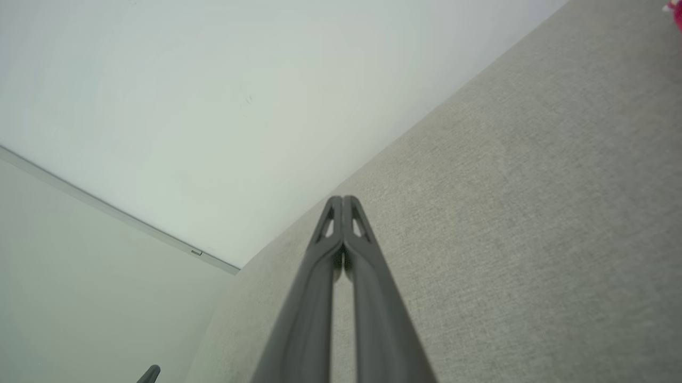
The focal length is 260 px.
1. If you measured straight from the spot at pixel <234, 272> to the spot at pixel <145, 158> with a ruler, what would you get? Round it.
Approx. 0.55 metres.
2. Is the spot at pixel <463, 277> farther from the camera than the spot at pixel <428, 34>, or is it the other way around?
The spot at pixel <428, 34>.
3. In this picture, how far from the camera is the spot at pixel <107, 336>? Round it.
Approx. 0.75 metres.
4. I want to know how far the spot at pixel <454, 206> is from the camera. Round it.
Approx. 0.25 metres.
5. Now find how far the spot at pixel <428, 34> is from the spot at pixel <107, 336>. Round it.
Approx. 1.18 metres.
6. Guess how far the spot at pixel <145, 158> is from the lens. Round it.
Approx. 0.76 metres.
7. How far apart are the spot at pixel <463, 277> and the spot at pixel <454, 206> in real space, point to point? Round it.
Approx. 0.07 metres.
